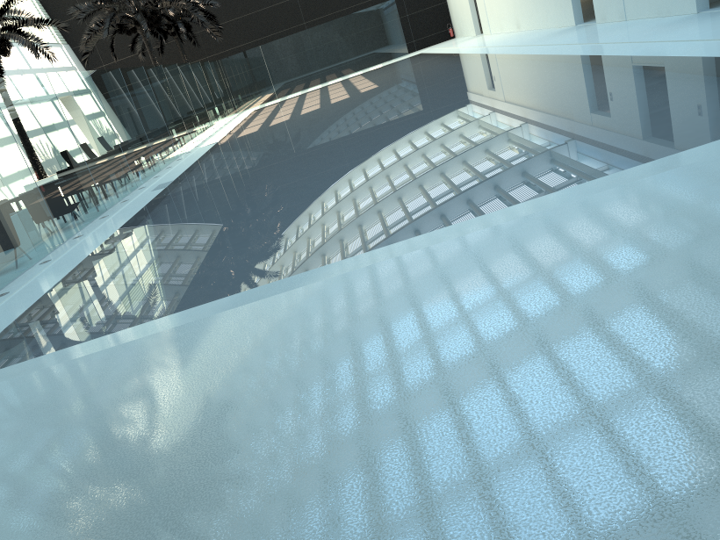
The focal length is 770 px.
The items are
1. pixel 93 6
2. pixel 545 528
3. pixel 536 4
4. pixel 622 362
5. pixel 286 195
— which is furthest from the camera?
pixel 93 6

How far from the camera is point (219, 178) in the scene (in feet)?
49.8

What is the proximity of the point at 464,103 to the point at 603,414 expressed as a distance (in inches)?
463

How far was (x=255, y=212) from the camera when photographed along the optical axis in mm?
10059

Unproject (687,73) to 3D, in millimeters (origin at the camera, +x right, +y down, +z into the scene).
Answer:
(3875, -2282, 9670)

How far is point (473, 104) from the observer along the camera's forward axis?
13.5 metres

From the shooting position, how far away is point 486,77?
56.4 ft

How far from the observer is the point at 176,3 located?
3069cm

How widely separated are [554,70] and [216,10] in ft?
101

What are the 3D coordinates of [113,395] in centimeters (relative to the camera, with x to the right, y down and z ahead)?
(-155, 78, 473)

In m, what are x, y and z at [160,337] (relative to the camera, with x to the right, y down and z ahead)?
(-1.49, 0.50, 5.67)

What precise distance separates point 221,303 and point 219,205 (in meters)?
5.73

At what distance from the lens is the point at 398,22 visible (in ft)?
134

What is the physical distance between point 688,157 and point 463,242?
1.88 meters

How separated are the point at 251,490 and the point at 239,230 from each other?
635cm

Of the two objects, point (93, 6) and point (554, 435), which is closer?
point (554, 435)

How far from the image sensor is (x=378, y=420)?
331 centimetres

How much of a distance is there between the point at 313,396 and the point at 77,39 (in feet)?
139

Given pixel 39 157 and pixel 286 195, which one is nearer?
pixel 286 195

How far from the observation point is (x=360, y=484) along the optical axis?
2.84 meters

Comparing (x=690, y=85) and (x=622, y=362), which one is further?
(x=690, y=85)

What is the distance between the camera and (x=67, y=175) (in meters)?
14.3

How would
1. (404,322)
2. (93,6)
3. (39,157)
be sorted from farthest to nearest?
(93,6), (39,157), (404,322)
